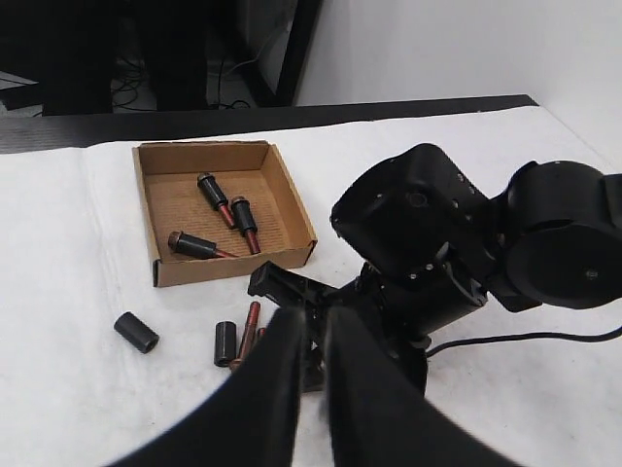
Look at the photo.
Q: Find the depth of point x=308, y=376. Report lengths in cm.
A: 37 cm
Q: quick check: point x=356, y=221 or point x=445, y=20 closer to cam?
A: Point x=356, y=221
Q: What's nearer the camera in this picture, point x=492, y=335 or point x=552, y=240?
A: Point x=552, y=240
Q: Can you tell me which is farther away, point x=148, y=437 or point x=501, y=364?
A: Point x=501, y=364
